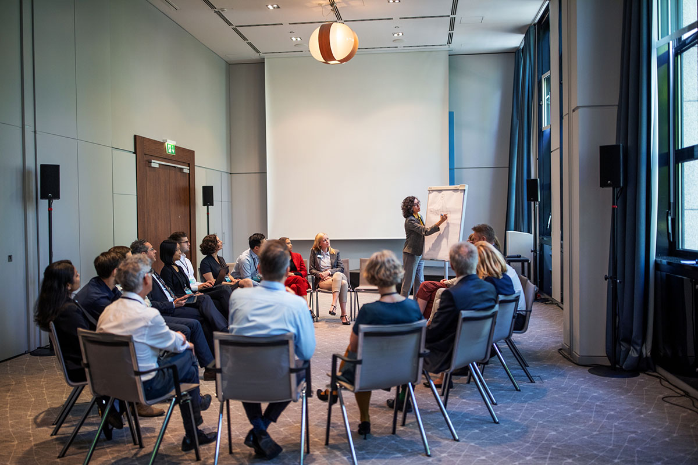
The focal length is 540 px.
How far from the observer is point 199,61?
9.67 m

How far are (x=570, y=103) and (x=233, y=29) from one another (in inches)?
237

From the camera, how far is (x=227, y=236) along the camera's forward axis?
35.9 ft

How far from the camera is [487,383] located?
4.48 m

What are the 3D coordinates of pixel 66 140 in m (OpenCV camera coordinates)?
(-3.19, -1.04, 6.11)

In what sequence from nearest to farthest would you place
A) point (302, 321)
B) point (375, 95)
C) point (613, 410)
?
1. point (302, 321)
2. point (613, 410)
3. point (375, 95)

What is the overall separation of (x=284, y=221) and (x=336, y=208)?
3.50 ft

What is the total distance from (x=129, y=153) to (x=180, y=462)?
5.29m

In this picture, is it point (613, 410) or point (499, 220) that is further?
point (499, 220)

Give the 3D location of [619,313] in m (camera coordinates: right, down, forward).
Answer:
(2.32, 0.69, 4.62)

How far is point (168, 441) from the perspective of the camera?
3350 mm

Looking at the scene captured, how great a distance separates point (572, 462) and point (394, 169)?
782 centimetres

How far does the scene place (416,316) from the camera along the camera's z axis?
3.13 m

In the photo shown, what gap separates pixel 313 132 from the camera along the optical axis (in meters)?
10.5

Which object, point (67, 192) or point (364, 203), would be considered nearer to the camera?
point (67, 192)

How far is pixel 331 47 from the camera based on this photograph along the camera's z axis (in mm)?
7059

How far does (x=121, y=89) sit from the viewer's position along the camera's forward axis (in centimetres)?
718

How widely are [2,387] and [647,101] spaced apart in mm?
5798

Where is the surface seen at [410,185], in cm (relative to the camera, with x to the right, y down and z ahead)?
(118, -89, 1033)

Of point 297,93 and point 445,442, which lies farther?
point 297,93

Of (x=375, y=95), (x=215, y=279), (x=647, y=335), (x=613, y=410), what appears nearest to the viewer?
(x=613, y=410)

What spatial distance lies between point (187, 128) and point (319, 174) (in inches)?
104

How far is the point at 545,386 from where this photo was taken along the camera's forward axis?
431cm
